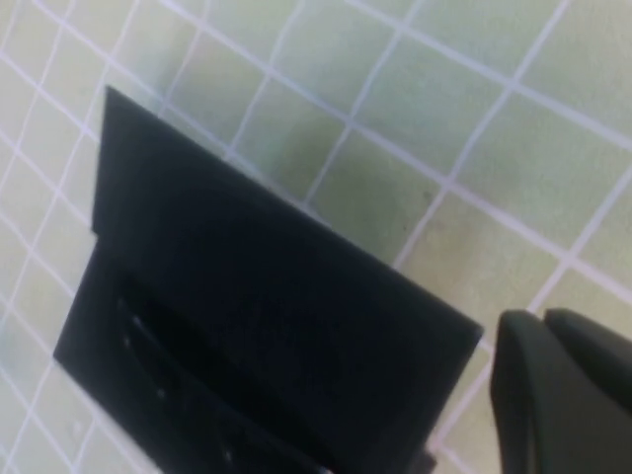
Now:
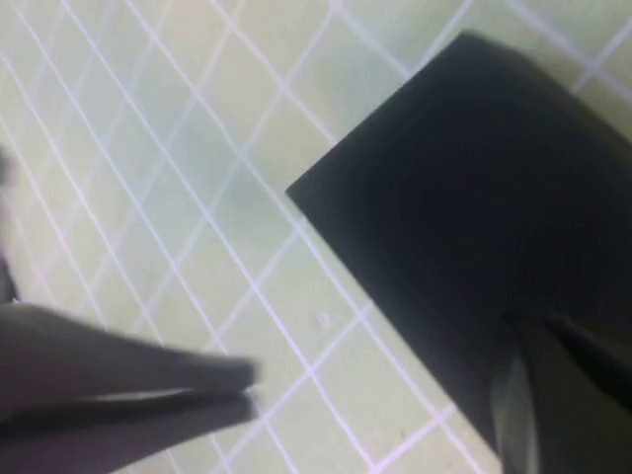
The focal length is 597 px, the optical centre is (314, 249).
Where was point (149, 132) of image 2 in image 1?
out of view
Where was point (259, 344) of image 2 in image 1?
[43, 457]
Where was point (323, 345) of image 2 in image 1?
[86, 446]
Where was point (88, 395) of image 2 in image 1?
out of view
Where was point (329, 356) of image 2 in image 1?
[91, 454]
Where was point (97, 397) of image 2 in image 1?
out of view
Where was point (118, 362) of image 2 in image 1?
out of view
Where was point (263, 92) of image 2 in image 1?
[29, 256]
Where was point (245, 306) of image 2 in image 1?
[31, 428]
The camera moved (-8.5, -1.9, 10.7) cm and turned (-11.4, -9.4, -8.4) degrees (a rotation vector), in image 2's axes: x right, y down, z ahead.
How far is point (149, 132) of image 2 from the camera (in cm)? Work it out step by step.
Match in image 1: out of view, so can't triangulate
Depth by eye: about 36.5 cm
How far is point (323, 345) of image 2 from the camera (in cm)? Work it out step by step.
Match in image 1: (86, 446)
Lens distortion: small
Corrected for the turn = (86, 446) rotated by (11.4, 9.4, 8.4) degrees = (183, 290)
Disparity in x = 183 - 323 = -140 px
Pixels from centre = 183 - 314 = -131 px
Depth = (focal length * move right - pixels from centre * move ahead) / disparity = (597 * (-8.5) - (-131) * 10.7) / (-140) = (-5074.5 - (-1401.7)) / (-140) = -3672.8 / (-140) = 26.2 cm
